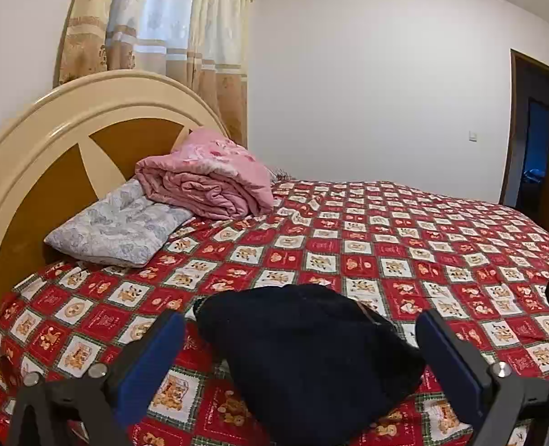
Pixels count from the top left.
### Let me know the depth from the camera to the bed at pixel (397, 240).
0.798 metres

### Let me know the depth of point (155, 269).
0.608 metres

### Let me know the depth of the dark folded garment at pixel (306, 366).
0.293 metres

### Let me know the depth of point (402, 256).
0.690 metres

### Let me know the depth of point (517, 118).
2.836 metres

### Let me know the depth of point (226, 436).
0.258 metres

